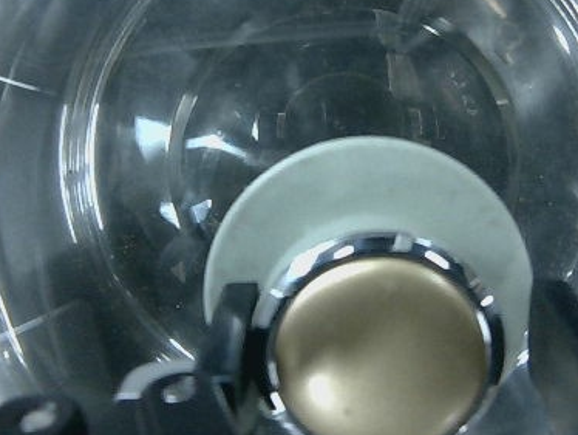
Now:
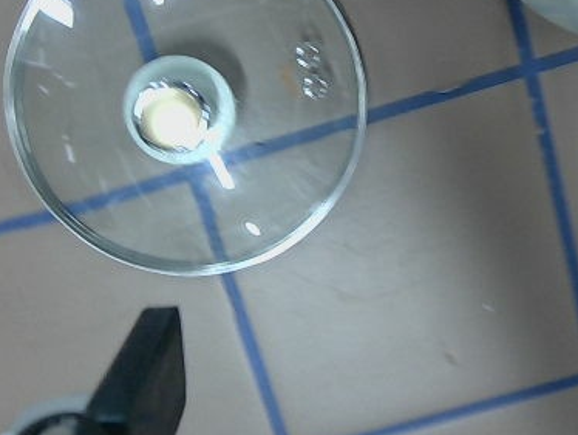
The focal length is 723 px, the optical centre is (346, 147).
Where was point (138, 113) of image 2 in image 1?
out of view
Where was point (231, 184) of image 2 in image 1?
out of view
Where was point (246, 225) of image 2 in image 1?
out of view
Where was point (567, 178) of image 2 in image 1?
out of view
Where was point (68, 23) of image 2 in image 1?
out of view
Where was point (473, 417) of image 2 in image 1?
out of view
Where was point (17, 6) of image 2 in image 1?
out of view
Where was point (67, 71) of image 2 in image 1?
out of view
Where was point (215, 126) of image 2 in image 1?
out of view
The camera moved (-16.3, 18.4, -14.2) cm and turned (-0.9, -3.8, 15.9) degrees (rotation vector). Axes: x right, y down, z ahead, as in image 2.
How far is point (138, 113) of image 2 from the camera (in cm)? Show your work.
In image 1: out of view, so can't triangulate
Estimated depth ~ 42.2 cm
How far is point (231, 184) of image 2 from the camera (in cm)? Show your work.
In image 1: out of view, so can't triangulate
Estimated depth ~ 49.5 cm
